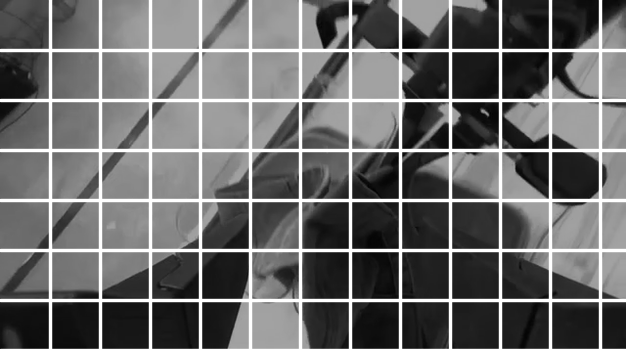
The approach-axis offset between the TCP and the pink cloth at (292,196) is 27.9 centimeters.
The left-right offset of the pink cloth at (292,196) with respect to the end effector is 4.0 centimeters left.
